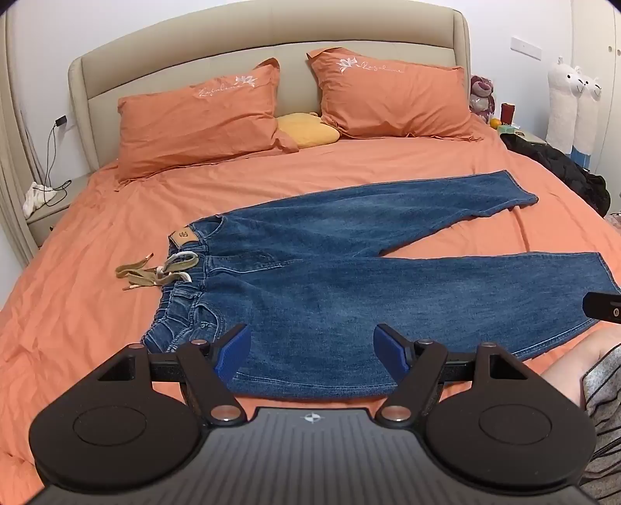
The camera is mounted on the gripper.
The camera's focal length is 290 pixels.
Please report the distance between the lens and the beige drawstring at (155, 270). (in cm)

50.0

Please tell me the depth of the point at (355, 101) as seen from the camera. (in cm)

92.7

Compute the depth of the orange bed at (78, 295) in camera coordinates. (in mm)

452

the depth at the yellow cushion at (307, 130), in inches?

36.9

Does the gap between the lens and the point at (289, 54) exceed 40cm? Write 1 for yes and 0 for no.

1

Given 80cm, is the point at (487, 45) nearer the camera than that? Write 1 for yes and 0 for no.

0

